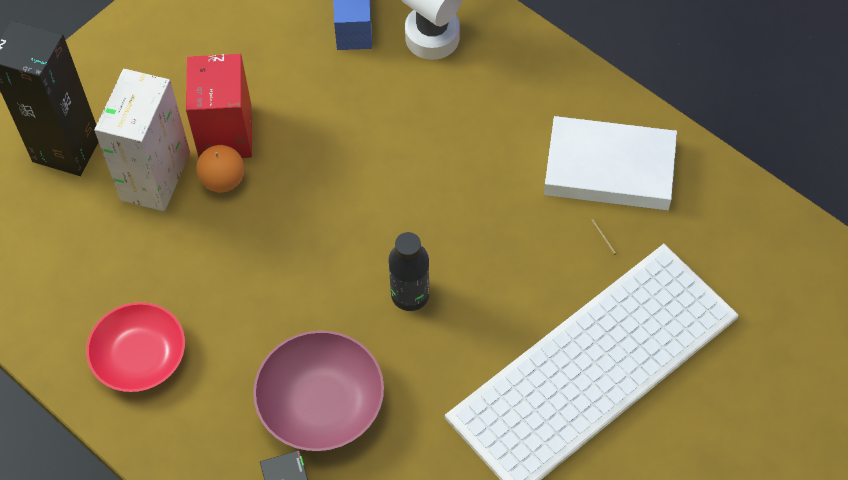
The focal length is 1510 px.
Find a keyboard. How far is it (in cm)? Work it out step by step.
Position in the image: (591, 368)
Opposite edges: (558, 326), (626, 409)
Span in pixels = √((626 − 558)² + (409 − 326)²) = 107 px
True span ≈ 13.2 cm
Depth = focal length × true span ÷ span in pixels = 1510 × 13.2 ÷ 107 = 186.3 cm
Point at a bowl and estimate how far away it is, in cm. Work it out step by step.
Position in the image: (318, 390)
Opposite edges: (253, 391), (383, 391)
Span in pixels = 383 − 253 = 130 px
True span ≈ 15.3 cm
Depth = focal length × true span ÷ span in pixels = 1510 × 15.3 ÷ 130 = 177.7 cm
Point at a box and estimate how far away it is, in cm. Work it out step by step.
Position in the image: (219, 103)
Opposite edges: (219, 55), (219, 144)
Span in pixels = 144 − 55 = 89 px
True span ≈ 11.3 cm
Depth = focal length × true span ÷ span in pixels = 1510 × 11.3 ÷ 89 = 191.7 cm
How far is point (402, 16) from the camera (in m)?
2.07
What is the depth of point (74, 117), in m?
1.88
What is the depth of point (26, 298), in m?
1.87
